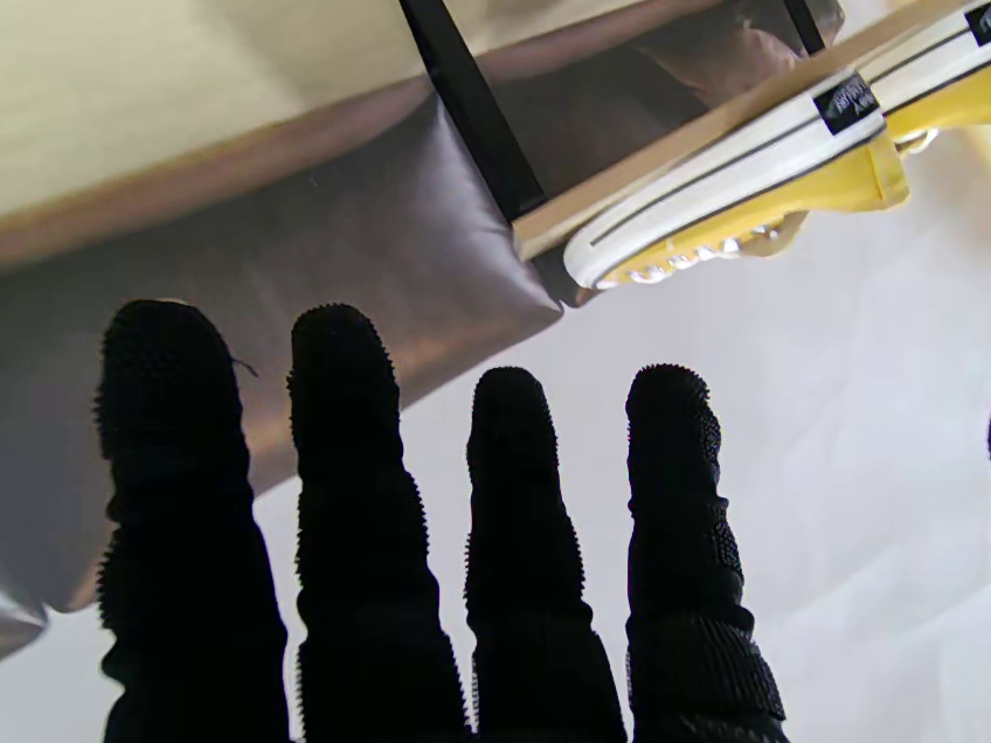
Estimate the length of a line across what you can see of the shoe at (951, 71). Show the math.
Physical span ~ 6.0 cm
Edge pixels: (933, 24), (973, 126)
Apparent span = sqrt((973 - 933)**2 + (126 - 24)**2) = 110 px
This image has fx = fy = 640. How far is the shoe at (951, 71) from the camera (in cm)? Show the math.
Depth = focal length * physical span / apparent span = 640 * 6.0 / 110 = 34.9 cm
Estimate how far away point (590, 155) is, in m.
0.537
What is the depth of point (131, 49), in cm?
28.7
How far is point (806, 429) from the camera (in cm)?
58.9
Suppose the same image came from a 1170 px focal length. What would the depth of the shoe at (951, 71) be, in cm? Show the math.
Depth = focal length * physical span / apparent span = 1170 * 6.0 / 110 = 63.8 cm
